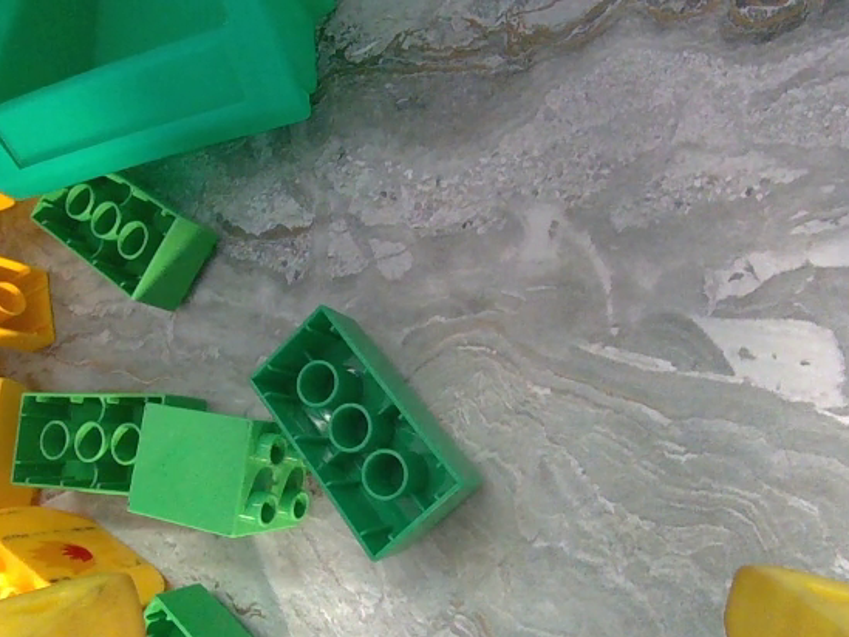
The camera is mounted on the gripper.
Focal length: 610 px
If the robot grabbed at the view's centre and missed the green container at column 118, row 70, which way should the next attempt move, left or right?

Left.

Suppose a camera move to centre the green container at column 118, row 70 is too large. Which side of centre will the green container at column 118, row 70 end up on, right or left?

Right.

